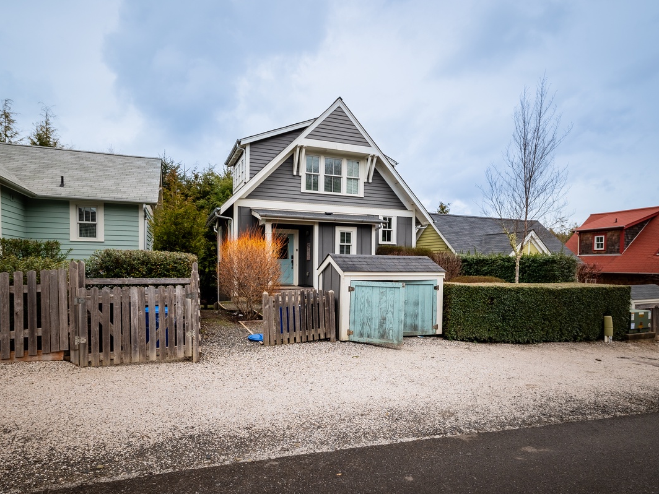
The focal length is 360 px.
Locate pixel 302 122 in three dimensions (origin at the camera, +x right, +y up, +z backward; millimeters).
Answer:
(-1265, 5776, -16641)

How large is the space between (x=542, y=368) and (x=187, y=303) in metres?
7.35

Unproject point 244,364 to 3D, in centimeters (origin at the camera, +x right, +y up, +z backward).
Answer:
(-163, -226, -681)

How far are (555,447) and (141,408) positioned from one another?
5063 mm

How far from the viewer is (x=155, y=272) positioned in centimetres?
903

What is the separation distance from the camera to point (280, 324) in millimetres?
8437

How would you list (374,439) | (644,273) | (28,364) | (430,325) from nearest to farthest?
(374,439) → (28,364) → (430,325) → (644,273)

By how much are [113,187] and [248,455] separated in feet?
44.1

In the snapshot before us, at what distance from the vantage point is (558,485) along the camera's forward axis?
334 cm

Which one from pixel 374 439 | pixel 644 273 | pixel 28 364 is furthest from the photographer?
pixel 644 273

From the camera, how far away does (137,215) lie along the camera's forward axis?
13.8 meters

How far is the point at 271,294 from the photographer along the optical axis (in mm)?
11581

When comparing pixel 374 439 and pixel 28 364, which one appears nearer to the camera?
pixel 374 439

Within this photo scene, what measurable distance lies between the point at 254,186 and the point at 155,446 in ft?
40.1

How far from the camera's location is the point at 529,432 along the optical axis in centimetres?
454

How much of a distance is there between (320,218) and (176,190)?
17.4 m

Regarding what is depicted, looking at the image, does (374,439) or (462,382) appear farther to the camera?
(462,382)

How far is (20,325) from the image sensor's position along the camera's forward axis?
5.90m

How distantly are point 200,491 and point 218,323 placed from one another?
25.7 ft

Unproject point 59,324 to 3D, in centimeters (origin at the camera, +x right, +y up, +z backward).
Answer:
(-472, -135, -613)

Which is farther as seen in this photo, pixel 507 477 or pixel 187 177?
pixel 187 177

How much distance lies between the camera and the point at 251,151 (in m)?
15.8

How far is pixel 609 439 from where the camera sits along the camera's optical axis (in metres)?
4.43
